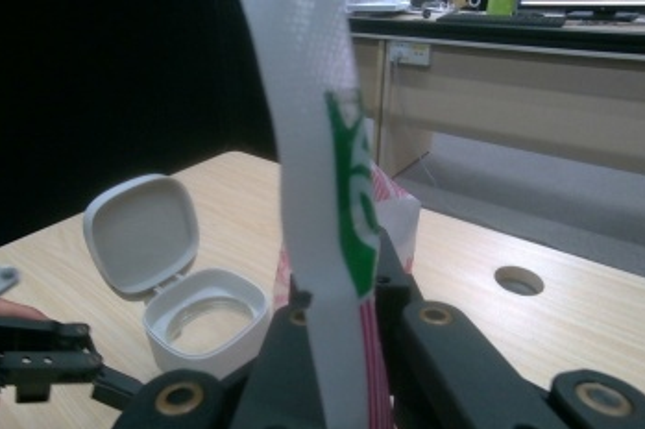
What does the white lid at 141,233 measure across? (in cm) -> Around 7.6 cm across.
